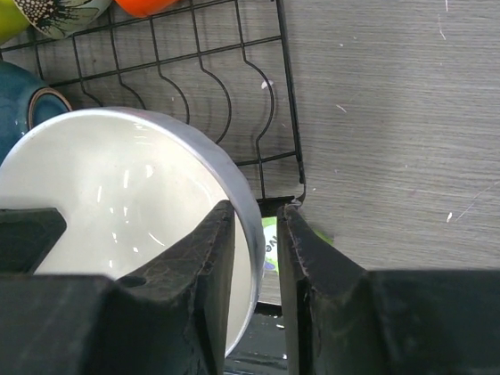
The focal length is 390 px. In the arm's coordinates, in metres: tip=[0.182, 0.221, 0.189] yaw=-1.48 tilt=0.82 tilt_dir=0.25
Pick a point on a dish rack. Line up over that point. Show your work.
Dish rack: pixel (192, 62)
Going straight down, the gripper lands at: (255, 212)
Error right in the picture ≈ -0.087 m
Error up in the picture ≈ 0.094 m
Picture right, in the arm's axes = (cos(yaw), sin(yaw)) = (cos(-1.48), sin(-1.48)) = (0.091, -0.996)
Picture up, in the arm's axes = (-sin(yaw), cos(yaw)) = (0.996, 0.091)
Move = error right * picture right + error up * picture up = -0.087 * (0.091, -0.996) + 0.094 * (0.996, 0.091) = (0.086, 0.095) m
Goal = tip + move = (0.182, 0.221) + (0.086, 0.095) = (0.268, 0.316) m
Distance to move = sqrt(0.086^2 + 0.095^2) = 0.128 m
Lined up before the move (within 0.02 m)? 0.128 >= 0.02, so no
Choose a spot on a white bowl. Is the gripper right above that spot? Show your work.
White bowl: pixel (113, 165)
Going straight down, the gripper lands at: (255, 212)
Error right in the picture ≈ -0.073 m
Error up in the picture ≈ 0.017 m
Picture right, in the arm's axes = (cos(yaw), sin(yaw)) = (cos(-1.48), sin(-1.48)) = (0.091, -0.996)
Picture up, in the arm's axes = (-sin(yaw), cos(yaw)) = (0.996, 0.091)
Move = error right * picture right + error up * picture up = -0.073 * (0.091, -0.996) + 0.017 * (0.996, 0.091) = (0.010, 0.074) m
Goal = tip + move = (0.182, 0.221) + (0.010, 0.074) = (0.192, 0.295) m
Distance to move = sqrt(0.010^2 + 0.074^2) = 0.075 m
Lined up (within 0.02 m)? 0.075 >= 0.02, so no
